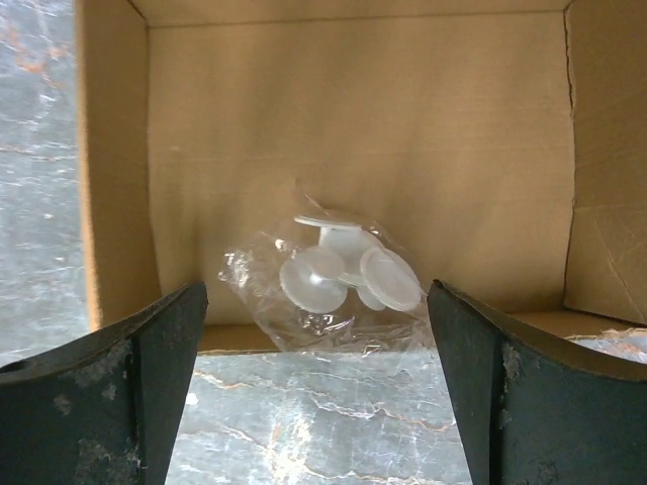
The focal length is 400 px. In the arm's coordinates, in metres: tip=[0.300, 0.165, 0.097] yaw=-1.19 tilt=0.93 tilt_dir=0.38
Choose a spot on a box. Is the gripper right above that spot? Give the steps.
Box: at (475, 125)
Spot straight below the gripper: (315, 284)
Offset right in the image ≈ 0.096 m
Offset up in the image ≈ 0.091 m
Image right, in the arm's axes = (cos(yaw), sin(yaw)) = (cos(-1.19), sin(-1.19)) = (0.372, -0.928)
Image up, in the arm's axes = (-sin(yaw), cos(yaw)) = (0.928, 0.372)
Move = offset right × image right + offset up × image up = 0.096 × (0.372, -0.928) + 0.091 × (0.928, 0.372) = (0.120, -0.055) m
Target = tip + move = (0.300, 0.165) + (0.120, -0.055) = (0.420, 0.110) m
Length of the move = √(0.120² + (-0.055)²) = 0.132 m
Lined up (within 0.02 m)? 0.132 ≥ 0.02, so no
